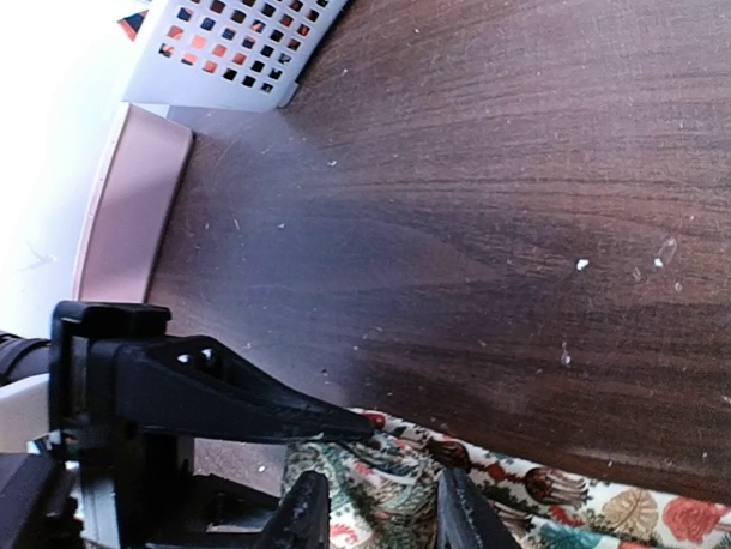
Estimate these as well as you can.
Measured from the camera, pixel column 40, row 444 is 98mm away.
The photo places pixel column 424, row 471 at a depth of 109mm.
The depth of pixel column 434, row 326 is 133mm.
